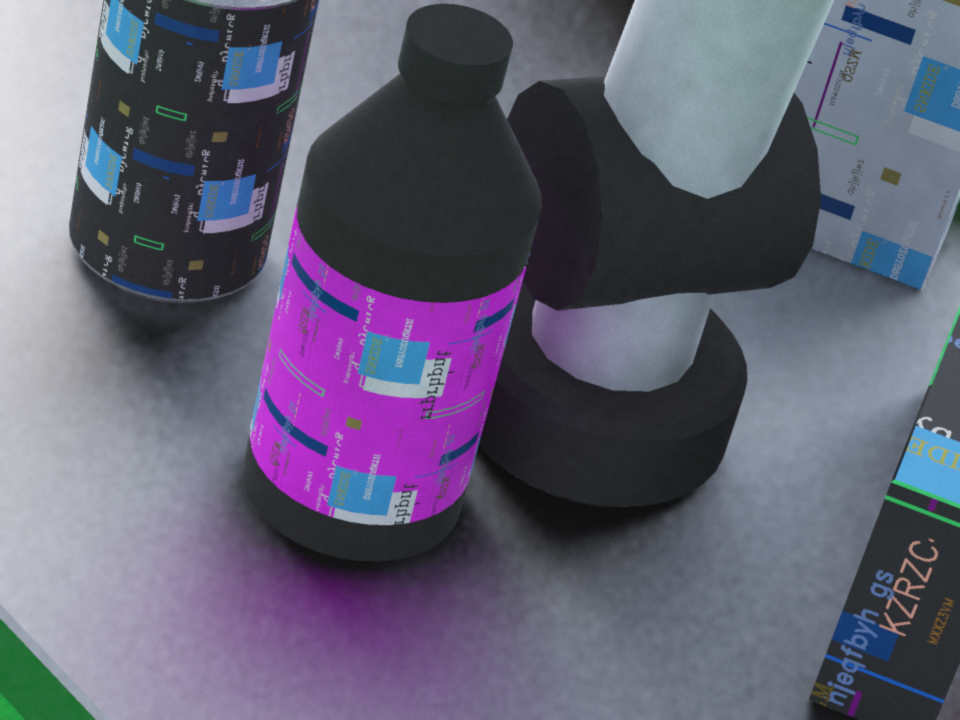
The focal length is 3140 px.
Prompt: Find the distance between pixel (x=383, y=520) and the camera. (in centimetres)
Response: 93.2 centimetres

Prompt: Less than 180 centimetres between the lens and the bottle at (x=395, y=301)?
Response: yes

Prompt: How far is the bottle at (x=395, y=301) to pixel (x=383, y=520) in centimetres?
Response: 8.3 centimetres

Prompt: Check: pixel (x=891, y=53) nearer than 56 centimetres to camera?
Response: no

Prompt: closer one? pixel (x=918, y=56) / pixel (x=342, y=414)
Response: pixel (x=342, y=414)

Prompt: Tell me the distance between the camera and pixel (x=6, y=471). (in centimetres)
Response: 94.0 centimetres

